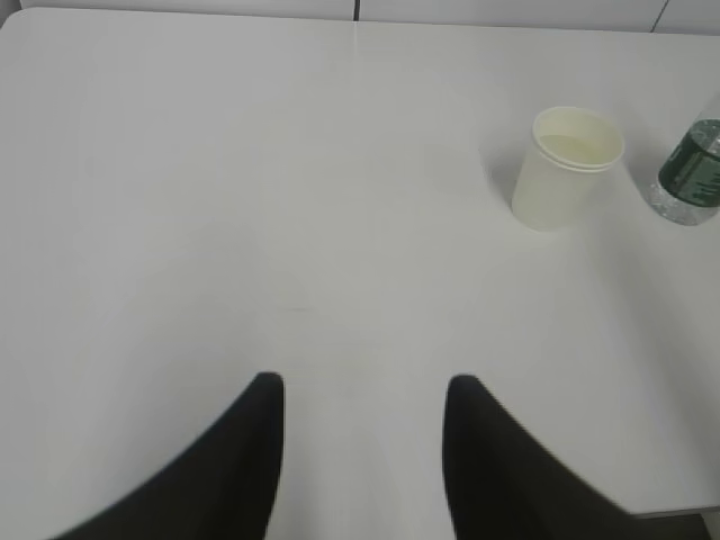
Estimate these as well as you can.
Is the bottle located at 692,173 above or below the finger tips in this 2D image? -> The bottle located at 692,173 appears above the finger tips in the 2D image.
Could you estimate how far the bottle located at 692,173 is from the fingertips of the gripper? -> Straight-line range from the fingertips to the bottle located at 692,173: 44.8 centimetres.
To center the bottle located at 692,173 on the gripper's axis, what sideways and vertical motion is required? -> To line the gripper up with the bottle located at 692,173 in its own frame, it should move 27.1 centimetres to the right and 3.3 centimetres down.
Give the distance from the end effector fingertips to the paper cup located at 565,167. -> Right now, the paper cup located at 565,167 is 34.0 centimetres from the gripper tips.
